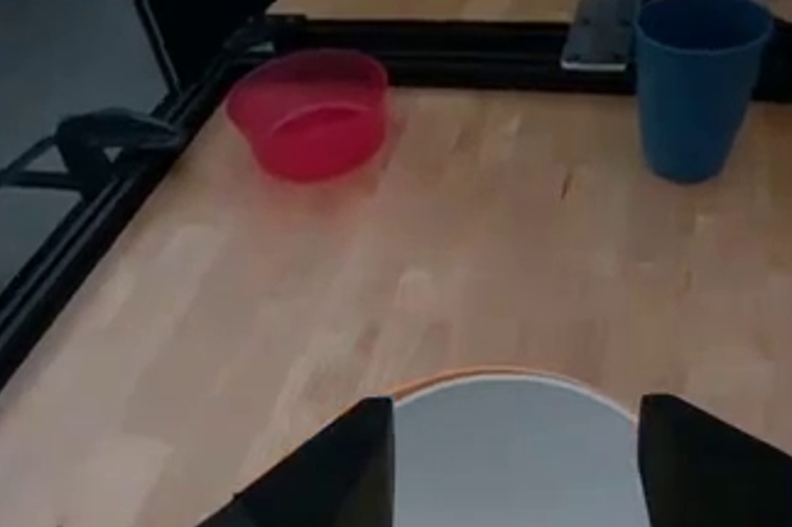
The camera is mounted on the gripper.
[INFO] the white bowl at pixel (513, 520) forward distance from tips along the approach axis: 170 mm
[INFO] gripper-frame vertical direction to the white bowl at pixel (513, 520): down
